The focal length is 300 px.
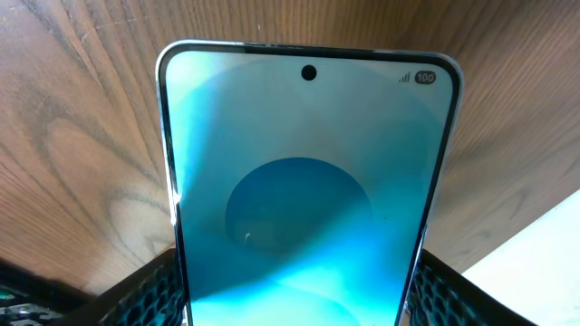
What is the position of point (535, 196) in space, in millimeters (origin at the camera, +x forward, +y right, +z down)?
(415, 346, 48)

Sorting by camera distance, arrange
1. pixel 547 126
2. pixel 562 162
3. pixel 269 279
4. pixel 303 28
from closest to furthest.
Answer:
pixel 269 279, pixel 303 28, pixel 547 126, pixel 562 162

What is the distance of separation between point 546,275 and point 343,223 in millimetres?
617

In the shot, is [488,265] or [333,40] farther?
[488,265]

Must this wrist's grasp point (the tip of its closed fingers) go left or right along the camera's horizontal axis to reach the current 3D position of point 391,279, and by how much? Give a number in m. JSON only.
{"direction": "right", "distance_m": 0.030}

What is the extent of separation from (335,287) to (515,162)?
1.105ft

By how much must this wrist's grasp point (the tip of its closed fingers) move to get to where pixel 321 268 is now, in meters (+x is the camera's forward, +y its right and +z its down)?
(-0.008, 0.010, -0.002)

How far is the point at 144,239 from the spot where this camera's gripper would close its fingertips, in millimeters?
290

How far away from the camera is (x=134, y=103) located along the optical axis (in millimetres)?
186

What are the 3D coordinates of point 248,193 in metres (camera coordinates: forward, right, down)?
(0.080, -0.012, 0.008)

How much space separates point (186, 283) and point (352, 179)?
0.06 metres

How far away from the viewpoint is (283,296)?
0.300ft

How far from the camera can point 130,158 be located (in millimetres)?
224

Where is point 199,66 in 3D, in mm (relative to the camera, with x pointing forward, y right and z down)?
(69, -22, -23)

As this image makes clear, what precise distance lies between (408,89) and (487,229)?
53.7cm

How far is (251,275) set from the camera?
0.09 metres

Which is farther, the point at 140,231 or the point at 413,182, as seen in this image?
the point at 140,231

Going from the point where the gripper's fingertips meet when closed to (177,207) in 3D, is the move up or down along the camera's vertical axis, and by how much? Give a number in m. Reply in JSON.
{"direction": "up", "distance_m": 0.021}

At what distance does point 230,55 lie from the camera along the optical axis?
68mm

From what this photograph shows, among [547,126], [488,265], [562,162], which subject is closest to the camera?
[547,126]

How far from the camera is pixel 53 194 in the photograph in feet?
0.80

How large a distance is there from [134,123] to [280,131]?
0.16 m

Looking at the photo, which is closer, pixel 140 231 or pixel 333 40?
pixel 333 40

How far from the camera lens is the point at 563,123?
28.0cm

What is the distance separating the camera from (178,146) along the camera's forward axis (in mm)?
76

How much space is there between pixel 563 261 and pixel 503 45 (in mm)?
459

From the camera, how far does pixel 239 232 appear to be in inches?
3.31
